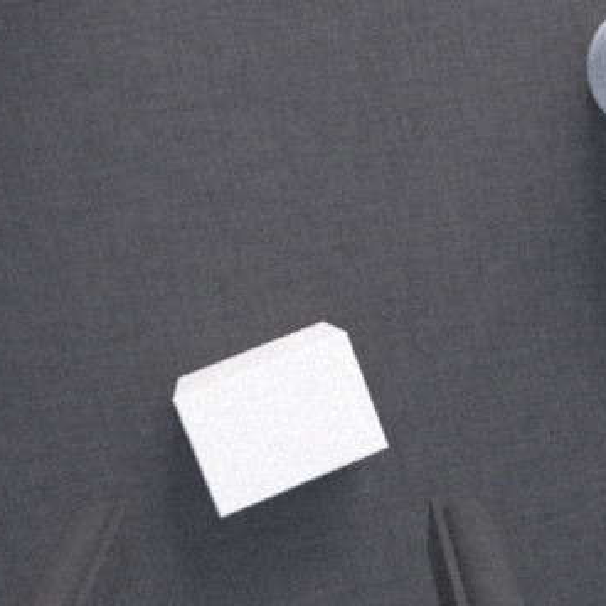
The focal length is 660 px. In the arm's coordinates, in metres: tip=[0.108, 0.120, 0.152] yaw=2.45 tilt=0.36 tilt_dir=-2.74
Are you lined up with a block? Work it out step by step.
Block: at (278, 416)
Where the gripper would land: (261, 460)
Offset right in the image ≈ 0.006 m
Offset up in the image ≈ 0.014 m
Image right, in the arm's axes = (cos(yaw), sin(yaw)) = (cos(2.45), sin(2.45)) = (-0.770, 0.638)
Image up, in the arm's axes = (-sin(yaw), cos(yaw)) = (-0.638, -0.770)
Move = offset right × image right + offset up × image up = 0.006 × (-0.770, 0.638) + 0.014 × (-0.638, -0.770) = (-0.014, -0.007) m
New position = tip + move = (0.108, 0.120) + (-0.014, -0.007) = (0.094, 0.113) m
Distance to move = √((-0.014)² + (-0.007)²) = 0.016 m
Lined up (within 0.02 m)? 0.016 < 0.02, so yes
